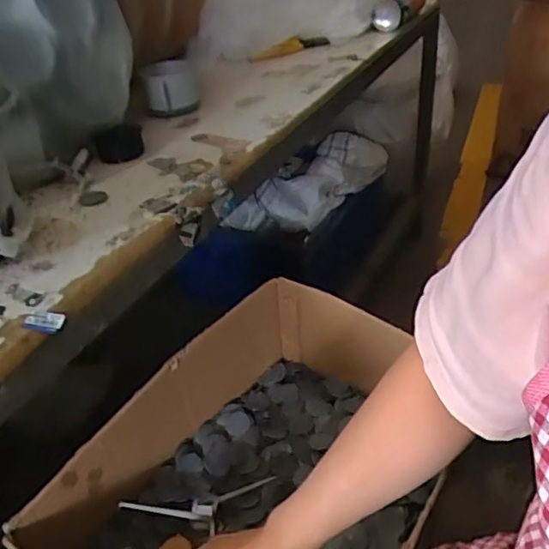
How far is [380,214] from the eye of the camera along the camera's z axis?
1.60m

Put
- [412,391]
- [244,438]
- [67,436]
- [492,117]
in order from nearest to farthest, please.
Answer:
[412,391], [244,438], [67,436], [492,117]

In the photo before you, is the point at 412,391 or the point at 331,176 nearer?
the point at 412,391

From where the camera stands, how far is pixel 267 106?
0.90 meters

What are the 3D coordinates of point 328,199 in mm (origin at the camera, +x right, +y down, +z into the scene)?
(131, -183, 1432)

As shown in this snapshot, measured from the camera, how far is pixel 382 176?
1.56 m

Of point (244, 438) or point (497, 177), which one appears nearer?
point (244, 438)

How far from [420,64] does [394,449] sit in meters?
1.33

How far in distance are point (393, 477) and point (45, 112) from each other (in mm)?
616

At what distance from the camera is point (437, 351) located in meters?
0.33

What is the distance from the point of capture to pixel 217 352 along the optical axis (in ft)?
2.46

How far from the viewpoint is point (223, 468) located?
27.03 inches

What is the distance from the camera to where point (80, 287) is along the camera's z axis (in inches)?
21.55

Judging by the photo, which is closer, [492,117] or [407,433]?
[407,433]

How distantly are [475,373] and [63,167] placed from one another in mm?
599

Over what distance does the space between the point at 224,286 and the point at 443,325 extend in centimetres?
108.0

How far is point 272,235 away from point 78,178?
723 millimetres

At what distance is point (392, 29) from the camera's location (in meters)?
1.22

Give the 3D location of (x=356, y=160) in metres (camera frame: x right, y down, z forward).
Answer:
(0.206, -0.286, 1.475)

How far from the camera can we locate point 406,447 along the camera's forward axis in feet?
1.45

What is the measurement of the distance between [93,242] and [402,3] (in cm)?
93.4

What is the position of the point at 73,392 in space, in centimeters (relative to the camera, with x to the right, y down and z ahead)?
(-38.5, 22.6, 112.4)

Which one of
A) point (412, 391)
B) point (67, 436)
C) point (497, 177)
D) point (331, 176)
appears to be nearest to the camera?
point (412, 391)
